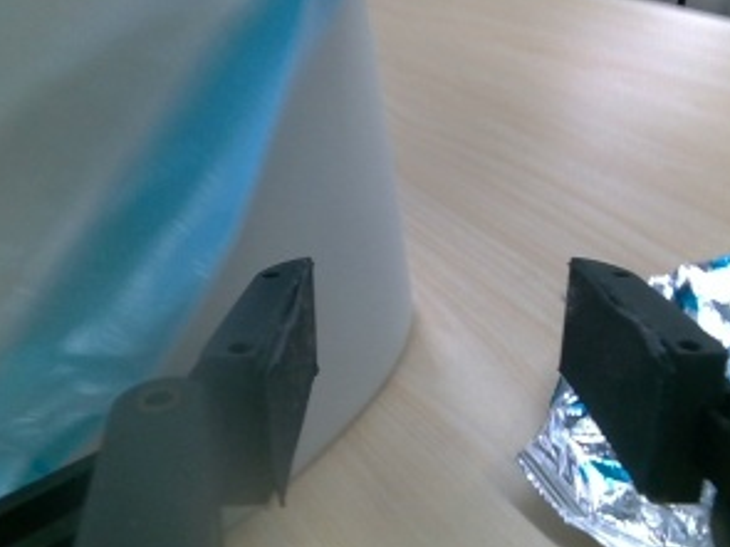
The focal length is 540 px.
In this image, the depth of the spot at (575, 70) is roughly 37cm.
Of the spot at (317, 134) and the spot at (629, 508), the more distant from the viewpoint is the spot at (629, 508).
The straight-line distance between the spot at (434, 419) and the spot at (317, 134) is 14cm.
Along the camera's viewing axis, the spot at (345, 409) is 23cm out.
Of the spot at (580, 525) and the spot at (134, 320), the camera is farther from the spot at (580, 525).
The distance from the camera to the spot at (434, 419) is 23cm.
